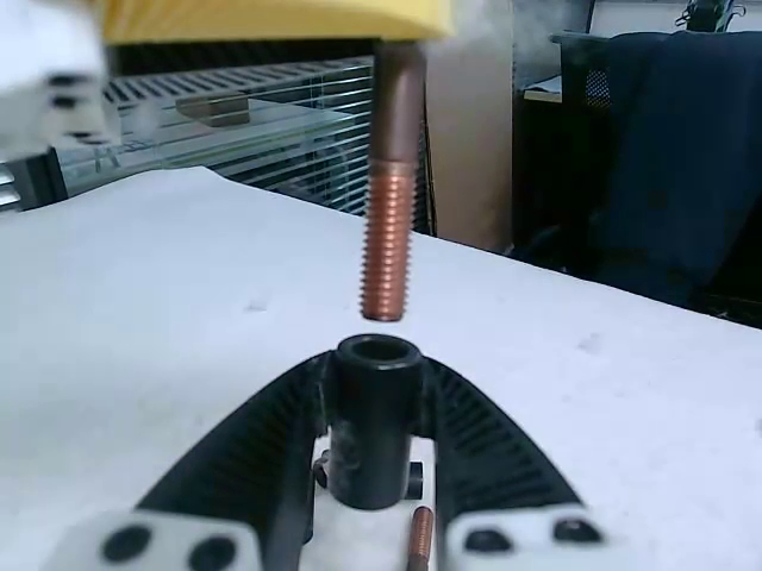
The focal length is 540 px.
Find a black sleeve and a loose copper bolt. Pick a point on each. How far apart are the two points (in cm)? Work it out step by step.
Black sleeve: at (375, 397), depth ≈ 12.0 cm
Loose copper bolt: at (419, 543), depth ≈ 21.7 cm
Difference in the image plane ≈ 8.2 cm
Depth difference = 21.7 - 12.0 = 9.7 cm
Straight-line distance = √(difference in the image plane² + depth difference²) = √(8.2² + 9.7²) = 12.7 cm
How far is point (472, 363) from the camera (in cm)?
31.9
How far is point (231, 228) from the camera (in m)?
0.474
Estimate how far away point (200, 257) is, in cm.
43.1
